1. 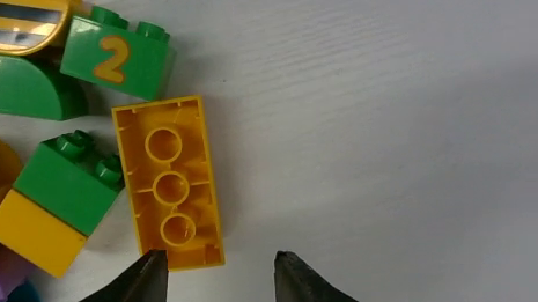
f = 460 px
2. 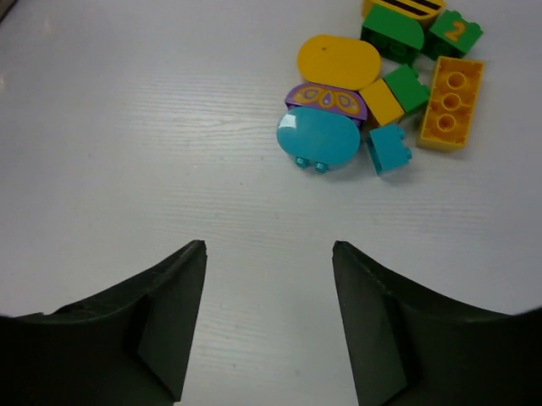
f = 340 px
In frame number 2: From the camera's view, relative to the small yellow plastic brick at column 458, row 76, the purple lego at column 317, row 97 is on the left.
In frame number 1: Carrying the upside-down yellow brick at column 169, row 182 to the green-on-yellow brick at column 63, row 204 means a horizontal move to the left in the frame.
